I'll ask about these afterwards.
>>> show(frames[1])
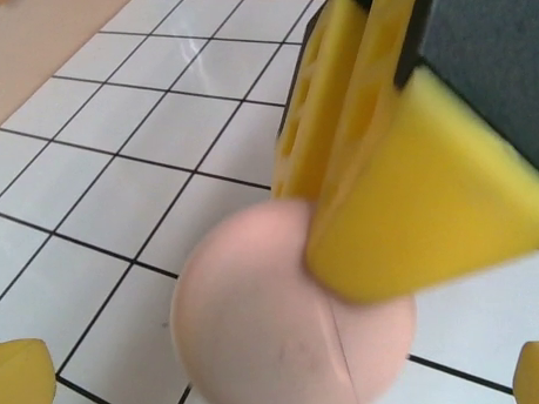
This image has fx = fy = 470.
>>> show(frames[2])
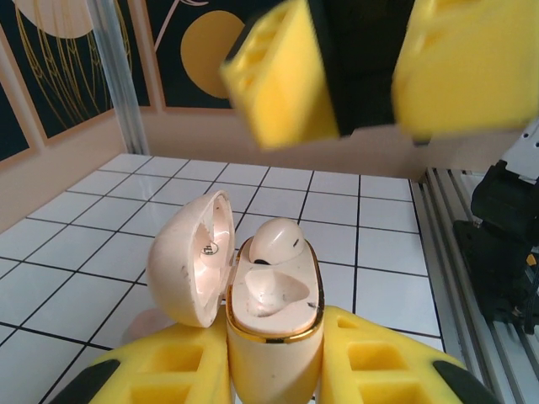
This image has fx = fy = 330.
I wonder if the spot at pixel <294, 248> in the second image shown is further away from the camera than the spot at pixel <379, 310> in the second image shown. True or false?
False.

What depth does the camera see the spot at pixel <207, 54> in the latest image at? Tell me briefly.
About 28.9in from the camera.

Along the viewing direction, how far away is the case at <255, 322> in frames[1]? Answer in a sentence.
That's 3.3in.

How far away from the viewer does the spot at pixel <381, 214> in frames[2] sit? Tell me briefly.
23.2in from the camera.

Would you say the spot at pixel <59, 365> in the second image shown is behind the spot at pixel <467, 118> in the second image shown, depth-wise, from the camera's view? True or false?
True.

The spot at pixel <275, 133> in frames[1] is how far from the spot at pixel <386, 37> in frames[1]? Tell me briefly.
roughly 14.3in

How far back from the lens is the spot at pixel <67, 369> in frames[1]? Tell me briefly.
Maybe 13.3in.

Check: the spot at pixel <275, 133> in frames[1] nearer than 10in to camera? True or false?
False.

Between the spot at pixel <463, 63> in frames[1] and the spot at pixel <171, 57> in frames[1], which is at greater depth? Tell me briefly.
The spot at pixel <171, 57> in frames[1].

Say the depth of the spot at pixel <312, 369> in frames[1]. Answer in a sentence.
It's 3.4in away.

